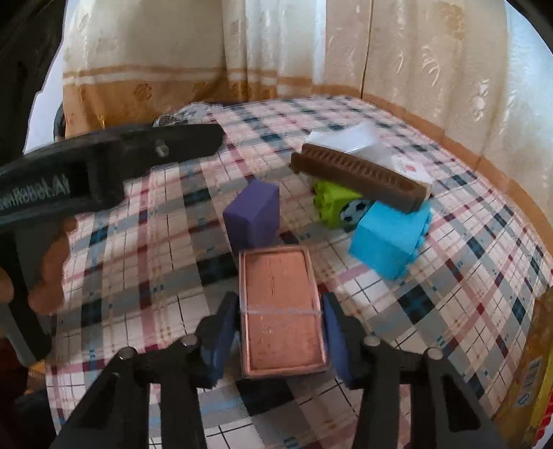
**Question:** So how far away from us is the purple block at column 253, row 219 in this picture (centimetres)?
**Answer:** 11.9 centimetres

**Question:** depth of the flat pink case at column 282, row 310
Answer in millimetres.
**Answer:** 106 millimetres

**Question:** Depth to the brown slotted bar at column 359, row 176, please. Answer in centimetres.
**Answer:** 13.8 centimetres

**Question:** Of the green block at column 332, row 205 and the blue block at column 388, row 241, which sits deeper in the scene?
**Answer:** The green block

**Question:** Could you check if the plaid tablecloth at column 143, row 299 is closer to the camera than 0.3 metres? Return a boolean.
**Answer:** True

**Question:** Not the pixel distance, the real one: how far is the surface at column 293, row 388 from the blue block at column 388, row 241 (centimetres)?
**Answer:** 9.8 centimetres

